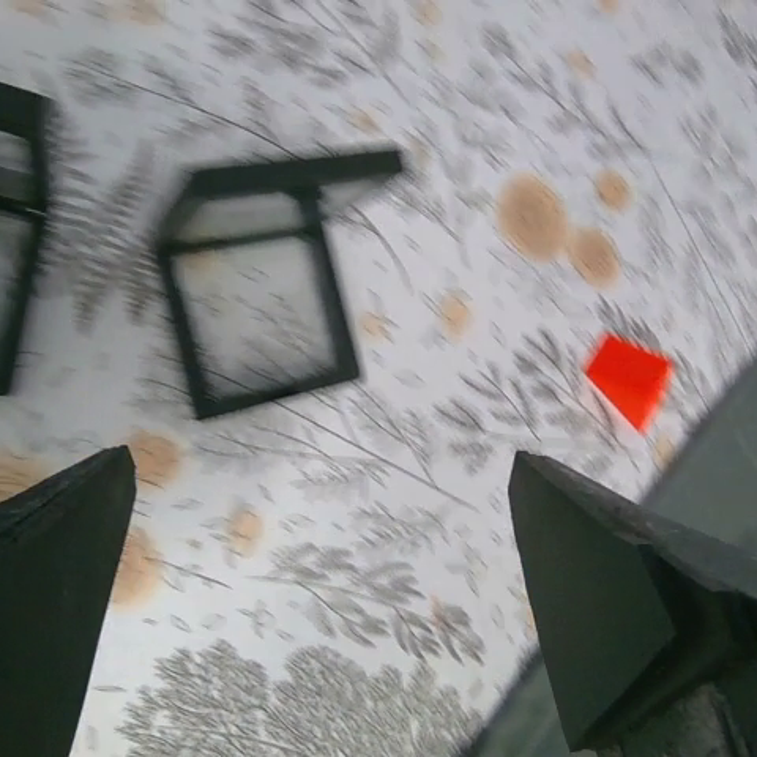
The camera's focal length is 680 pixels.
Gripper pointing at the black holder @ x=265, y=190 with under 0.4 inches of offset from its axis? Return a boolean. False
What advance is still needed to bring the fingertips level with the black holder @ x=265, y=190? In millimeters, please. 85 millimeters
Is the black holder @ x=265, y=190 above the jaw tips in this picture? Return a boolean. True
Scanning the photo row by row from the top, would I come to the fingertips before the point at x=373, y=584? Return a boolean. True
